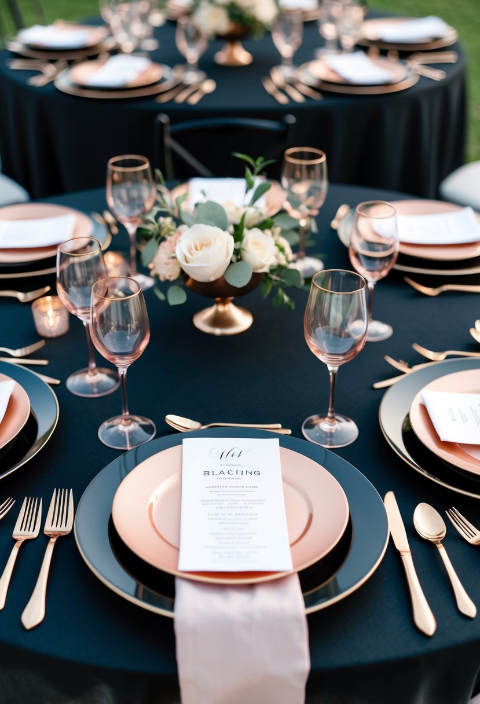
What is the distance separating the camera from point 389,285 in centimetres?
167

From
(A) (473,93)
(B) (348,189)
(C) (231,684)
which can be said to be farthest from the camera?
(A) (473,93)

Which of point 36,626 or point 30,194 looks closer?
point 36,626

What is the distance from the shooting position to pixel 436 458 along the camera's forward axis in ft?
3.67

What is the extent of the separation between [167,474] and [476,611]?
451 mm

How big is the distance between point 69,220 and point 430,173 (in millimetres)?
1867

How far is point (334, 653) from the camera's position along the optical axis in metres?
0.84

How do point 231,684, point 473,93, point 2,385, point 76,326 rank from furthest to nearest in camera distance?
point 473,93
point 76,326
point 2,385
point 231,684

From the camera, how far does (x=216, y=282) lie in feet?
4.48

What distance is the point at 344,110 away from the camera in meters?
2.75

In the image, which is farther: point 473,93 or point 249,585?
point 473,93

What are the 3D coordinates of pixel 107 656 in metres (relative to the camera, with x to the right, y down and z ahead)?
(-0.15, 0.35, 0.84)

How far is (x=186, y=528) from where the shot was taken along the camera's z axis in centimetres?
94

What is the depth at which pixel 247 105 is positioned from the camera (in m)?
2.69

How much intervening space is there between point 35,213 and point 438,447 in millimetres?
1242

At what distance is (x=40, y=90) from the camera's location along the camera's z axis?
2.83m

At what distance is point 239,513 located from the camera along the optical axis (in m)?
0.98

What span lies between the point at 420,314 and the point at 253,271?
0.43 m

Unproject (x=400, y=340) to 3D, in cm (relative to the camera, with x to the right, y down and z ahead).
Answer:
(33, -2, 147)

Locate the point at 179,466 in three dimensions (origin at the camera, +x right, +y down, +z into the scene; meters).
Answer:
(-0.09, 0.17, 1.06)

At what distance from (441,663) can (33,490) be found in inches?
24.4

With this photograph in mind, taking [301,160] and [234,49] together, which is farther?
[234,49]

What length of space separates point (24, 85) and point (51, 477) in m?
2.24
